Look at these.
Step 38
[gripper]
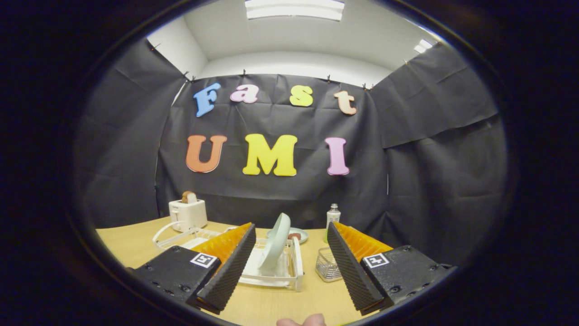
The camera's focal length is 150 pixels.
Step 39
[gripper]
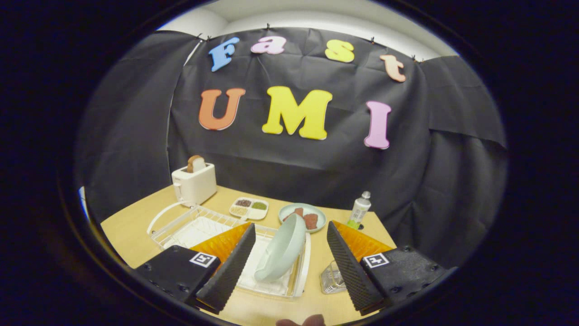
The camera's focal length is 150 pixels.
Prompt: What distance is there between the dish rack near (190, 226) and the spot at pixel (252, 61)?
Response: 103.8 centimeters

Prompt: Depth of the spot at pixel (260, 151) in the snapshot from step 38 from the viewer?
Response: 95.1 centimeters

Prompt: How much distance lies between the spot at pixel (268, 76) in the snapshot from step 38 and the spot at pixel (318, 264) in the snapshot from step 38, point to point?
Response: 148.4 centimeters

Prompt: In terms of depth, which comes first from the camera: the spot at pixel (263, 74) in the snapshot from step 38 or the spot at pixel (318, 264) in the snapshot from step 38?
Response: The spot at pixel (318, 264) in the snapshot from step 38

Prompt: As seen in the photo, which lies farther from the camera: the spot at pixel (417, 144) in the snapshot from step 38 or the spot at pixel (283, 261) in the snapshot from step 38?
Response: The spot at pixel (417, 144) in the snapshot from step 38

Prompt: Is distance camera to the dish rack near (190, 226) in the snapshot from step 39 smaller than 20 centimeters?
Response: No

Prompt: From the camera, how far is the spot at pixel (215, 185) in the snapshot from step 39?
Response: 65.8 centimeters

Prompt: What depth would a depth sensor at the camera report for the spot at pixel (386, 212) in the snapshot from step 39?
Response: 79.9 centimeters

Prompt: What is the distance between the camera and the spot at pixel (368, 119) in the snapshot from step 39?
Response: 70.2 centimeters

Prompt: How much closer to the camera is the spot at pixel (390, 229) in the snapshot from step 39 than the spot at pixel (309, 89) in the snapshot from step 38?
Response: 27.9 centimeters

